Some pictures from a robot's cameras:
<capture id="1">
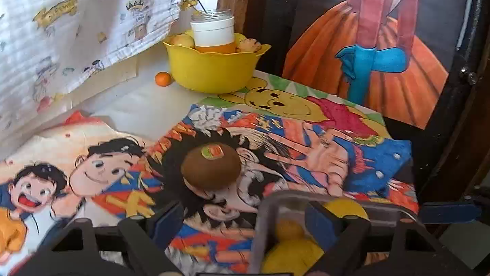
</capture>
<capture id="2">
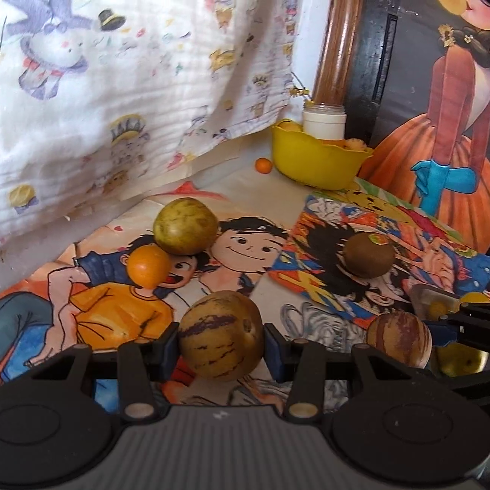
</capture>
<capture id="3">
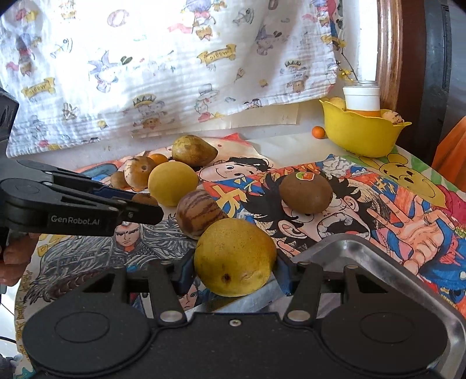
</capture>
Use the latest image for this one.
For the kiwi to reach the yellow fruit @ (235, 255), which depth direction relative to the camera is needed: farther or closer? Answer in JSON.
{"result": "closer"}
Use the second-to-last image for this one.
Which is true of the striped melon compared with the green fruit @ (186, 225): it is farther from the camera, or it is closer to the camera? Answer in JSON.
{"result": "closer"}
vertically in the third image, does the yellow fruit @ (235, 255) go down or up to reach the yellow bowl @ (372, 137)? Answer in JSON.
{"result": "up"}
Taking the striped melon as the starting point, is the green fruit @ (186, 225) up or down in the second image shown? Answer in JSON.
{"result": "up"}
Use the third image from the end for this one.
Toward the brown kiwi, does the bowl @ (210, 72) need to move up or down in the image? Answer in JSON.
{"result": "down"}
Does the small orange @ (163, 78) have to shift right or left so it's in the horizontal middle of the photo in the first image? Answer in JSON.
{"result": "right"}
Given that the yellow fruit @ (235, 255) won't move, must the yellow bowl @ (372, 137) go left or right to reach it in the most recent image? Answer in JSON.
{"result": "left"}
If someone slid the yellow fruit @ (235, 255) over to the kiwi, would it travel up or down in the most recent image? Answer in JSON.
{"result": "up"}
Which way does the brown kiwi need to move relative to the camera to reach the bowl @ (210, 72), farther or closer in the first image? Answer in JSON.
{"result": "farther"}
